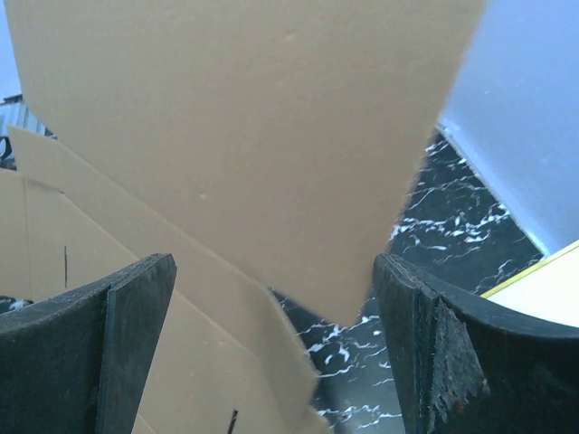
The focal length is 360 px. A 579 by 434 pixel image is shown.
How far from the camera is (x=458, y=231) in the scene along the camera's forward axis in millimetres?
510

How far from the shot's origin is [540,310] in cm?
36.5

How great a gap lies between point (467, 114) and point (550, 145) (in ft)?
0.51

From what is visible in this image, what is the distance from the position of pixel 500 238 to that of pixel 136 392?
51.8 centimetres

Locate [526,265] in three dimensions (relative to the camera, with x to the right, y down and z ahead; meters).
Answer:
(0.316, 0.060, 0.471)

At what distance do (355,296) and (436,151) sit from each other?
502 millimetres

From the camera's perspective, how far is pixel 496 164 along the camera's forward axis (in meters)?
0.55

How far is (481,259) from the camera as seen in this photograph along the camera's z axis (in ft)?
1.58

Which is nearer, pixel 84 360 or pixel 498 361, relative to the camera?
pixel 498 361

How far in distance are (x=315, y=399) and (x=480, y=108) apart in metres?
0.49

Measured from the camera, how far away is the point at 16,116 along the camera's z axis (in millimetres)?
759

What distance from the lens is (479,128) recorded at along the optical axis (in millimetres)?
566

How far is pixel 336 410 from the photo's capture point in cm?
39.5

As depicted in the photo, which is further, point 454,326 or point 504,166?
point 504,166

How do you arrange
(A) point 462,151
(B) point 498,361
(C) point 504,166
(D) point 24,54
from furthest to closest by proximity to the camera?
(A) point 462,151 > (C) point 504,166 > (D) point 24,54 > (B) point 498,361

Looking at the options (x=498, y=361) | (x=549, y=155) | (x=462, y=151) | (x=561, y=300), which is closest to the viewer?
(x=498, y=361)

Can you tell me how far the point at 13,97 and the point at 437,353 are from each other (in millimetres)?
1009

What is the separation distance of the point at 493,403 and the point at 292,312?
407 mm

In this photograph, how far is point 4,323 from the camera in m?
0.07

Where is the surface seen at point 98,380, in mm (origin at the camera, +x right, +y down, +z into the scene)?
(-53, 44, 97)

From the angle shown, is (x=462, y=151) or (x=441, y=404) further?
(x=462, y=151)

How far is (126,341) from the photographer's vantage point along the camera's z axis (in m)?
0.11

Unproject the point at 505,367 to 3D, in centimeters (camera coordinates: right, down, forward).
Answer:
(3.9, 2.7, 6.4)
